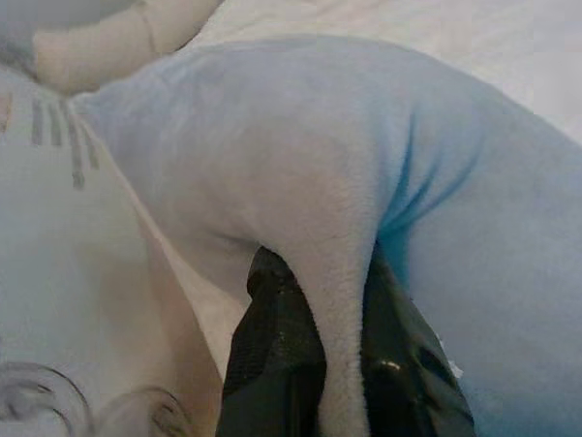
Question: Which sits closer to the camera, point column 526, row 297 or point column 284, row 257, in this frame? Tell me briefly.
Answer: Closer: point column 284, row 257

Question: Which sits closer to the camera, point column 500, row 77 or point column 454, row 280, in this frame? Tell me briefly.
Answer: Closer: point column 454, row 280

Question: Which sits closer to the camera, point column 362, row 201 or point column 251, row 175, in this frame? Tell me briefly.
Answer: Closer: point column 362, row 201

